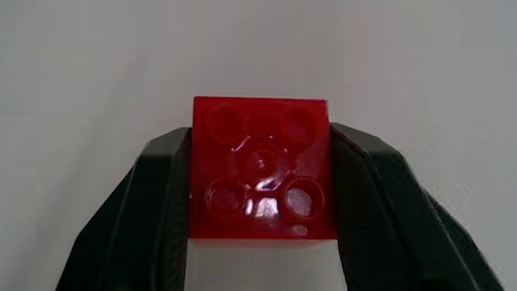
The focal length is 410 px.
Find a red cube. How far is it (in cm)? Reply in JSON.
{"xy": [263, 169], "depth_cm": 8.9}
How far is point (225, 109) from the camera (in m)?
0.092
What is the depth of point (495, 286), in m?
0.058
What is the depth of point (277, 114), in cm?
9.2
